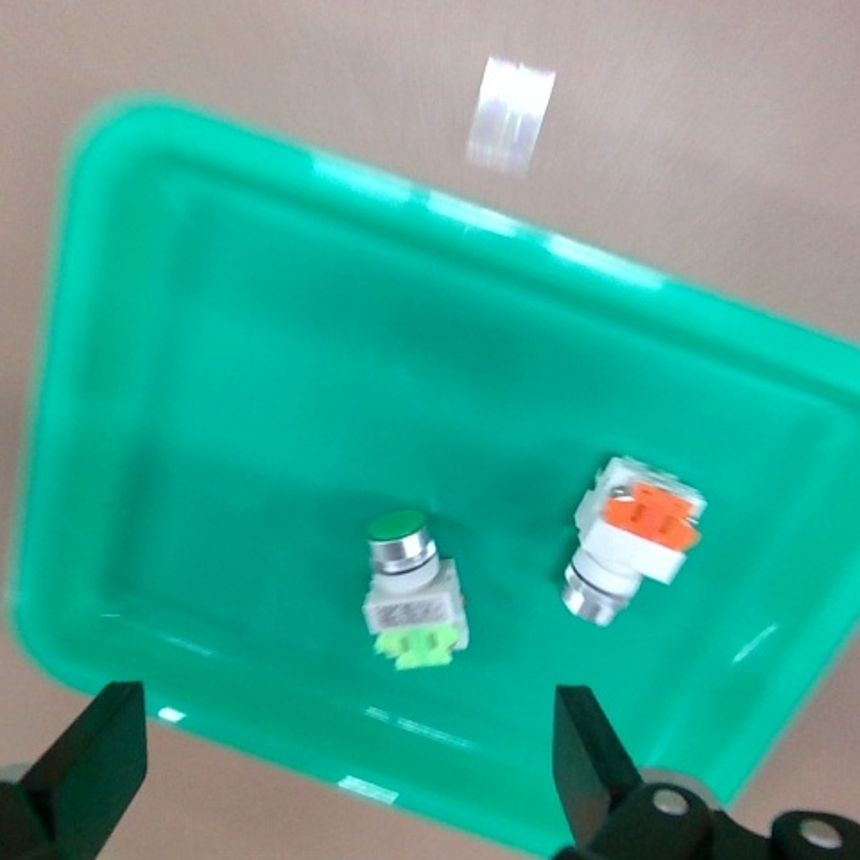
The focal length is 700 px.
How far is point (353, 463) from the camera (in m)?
0.301
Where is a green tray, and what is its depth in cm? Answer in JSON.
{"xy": [305, 344], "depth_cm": 28.4}
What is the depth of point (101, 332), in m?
0.278
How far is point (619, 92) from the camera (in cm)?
23.7
